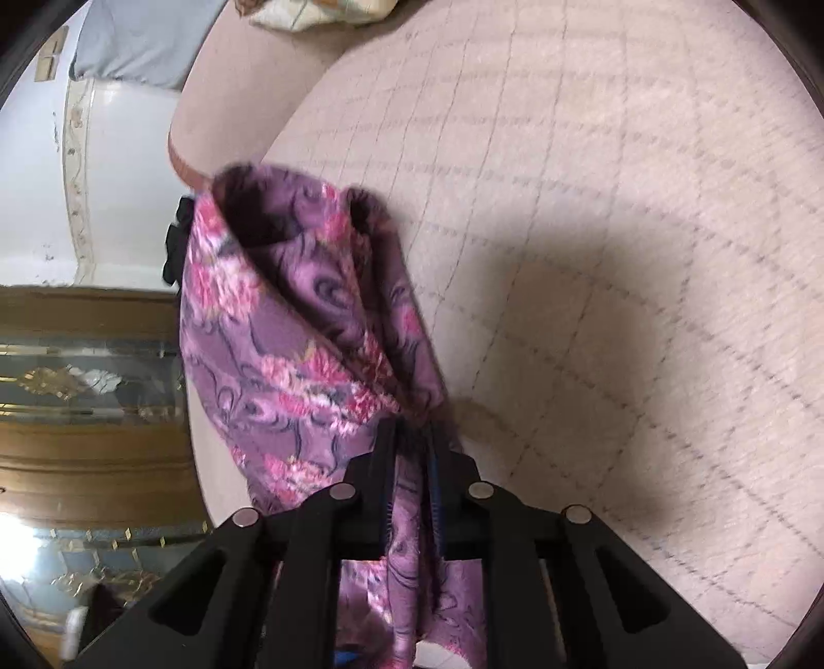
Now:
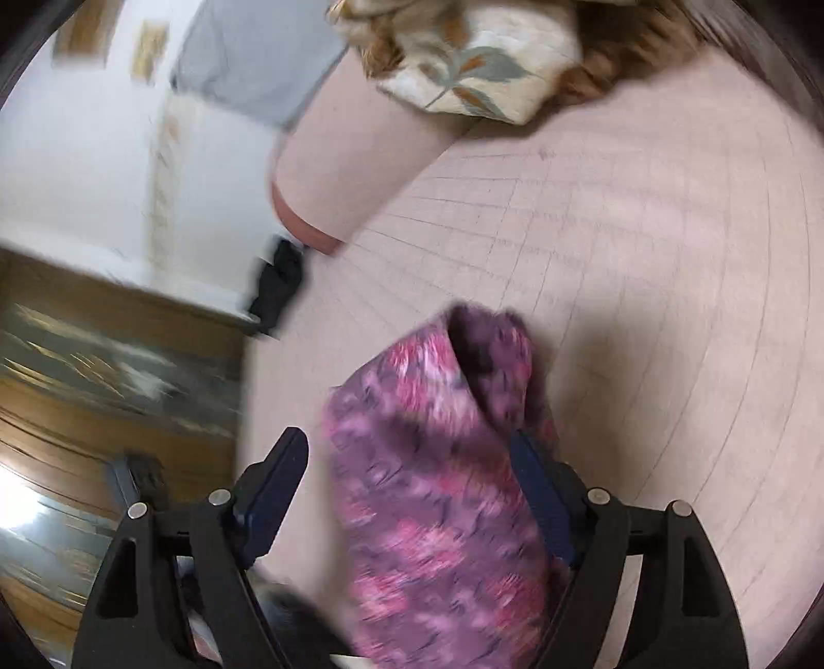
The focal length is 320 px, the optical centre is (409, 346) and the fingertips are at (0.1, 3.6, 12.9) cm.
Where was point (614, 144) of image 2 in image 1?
[481, 5]
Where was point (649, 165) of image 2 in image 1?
[518, 11]
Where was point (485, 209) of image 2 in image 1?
[351, 103]
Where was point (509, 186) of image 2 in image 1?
[374, 74]
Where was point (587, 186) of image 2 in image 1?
[447, 46]
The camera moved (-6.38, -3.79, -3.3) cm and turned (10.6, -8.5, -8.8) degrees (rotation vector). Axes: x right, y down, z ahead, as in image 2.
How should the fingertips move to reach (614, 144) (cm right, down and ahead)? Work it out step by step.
In image 1: (481, 5)
Lens distortion: too large to triangulate
Estimated depth ≈ 18.2 cm
Right of the camera ≈ 16.9 cm
Down from the camera ≈ -16.6 cm
Offset = (right, down, depth) - fingertips = (16.9, -16.6, 18.2) - (0.1, 3.6, 12.9) = (16.8, -20.2, 5.3) cm
Between the fingers? no
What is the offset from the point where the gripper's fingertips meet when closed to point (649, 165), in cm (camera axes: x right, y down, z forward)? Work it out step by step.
In image 1: (518, 11)
Lens distortion: too large to triangulate
Estimated depth ≈ 15.6 cm
Right of the camera ≈ 17.7 cm
Down from the camera ≈ -13.3 cm
Offset = (right, down, depth) - fingertips = (17.7, -13.3, 15.6) - (0.1, 3.6, 12.9) = (17.6, -16.9, 2.7) cm
Between the fingers? no
